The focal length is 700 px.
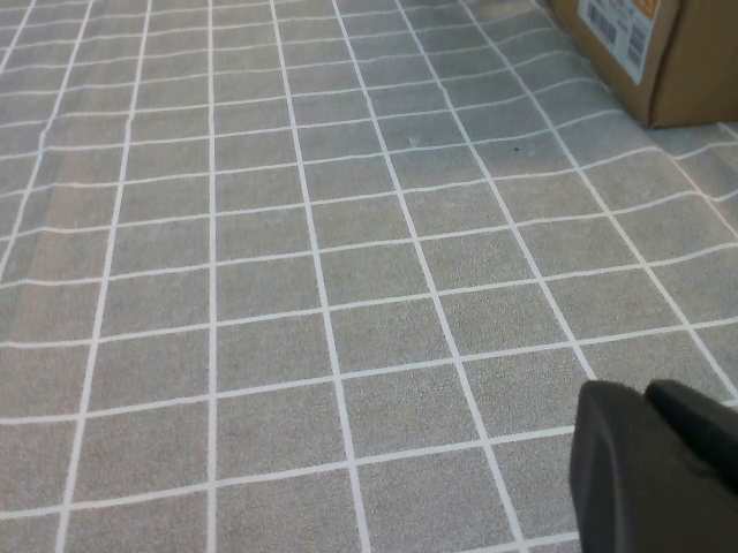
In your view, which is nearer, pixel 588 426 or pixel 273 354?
pixel 588 426

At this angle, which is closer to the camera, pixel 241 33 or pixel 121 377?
pixel 121 377

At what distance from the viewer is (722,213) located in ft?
1.095

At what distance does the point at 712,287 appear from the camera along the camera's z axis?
11.78 inches

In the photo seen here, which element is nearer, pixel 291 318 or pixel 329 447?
pixel 329 447

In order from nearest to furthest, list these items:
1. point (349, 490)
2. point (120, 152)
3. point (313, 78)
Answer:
1. point (349, 490)
2. point (120, 152)
3. point (313, 78)

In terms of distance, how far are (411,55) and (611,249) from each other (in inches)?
8.78

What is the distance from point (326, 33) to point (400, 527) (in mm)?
385

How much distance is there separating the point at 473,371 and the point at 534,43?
0.963 ft

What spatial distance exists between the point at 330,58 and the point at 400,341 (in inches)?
10.48

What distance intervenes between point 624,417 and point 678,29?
0.321m

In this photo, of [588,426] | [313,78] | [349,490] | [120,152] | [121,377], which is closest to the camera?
[588,426]

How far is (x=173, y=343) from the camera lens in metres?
0.289

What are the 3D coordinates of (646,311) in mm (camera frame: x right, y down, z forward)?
(116, 8, 291)

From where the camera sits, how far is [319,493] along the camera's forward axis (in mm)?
236

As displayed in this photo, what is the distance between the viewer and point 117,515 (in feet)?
0.765

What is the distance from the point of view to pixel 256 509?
0.233m

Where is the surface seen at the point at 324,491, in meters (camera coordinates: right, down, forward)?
(-0.014, 0.067, 0.236)

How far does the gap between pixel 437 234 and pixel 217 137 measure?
6.05 inches

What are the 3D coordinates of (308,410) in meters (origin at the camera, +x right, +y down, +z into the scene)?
(-0.021, 0.044, 0.261)

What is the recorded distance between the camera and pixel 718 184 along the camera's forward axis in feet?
1.150

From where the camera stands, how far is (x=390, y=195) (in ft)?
1.176

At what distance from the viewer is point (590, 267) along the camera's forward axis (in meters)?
0.312
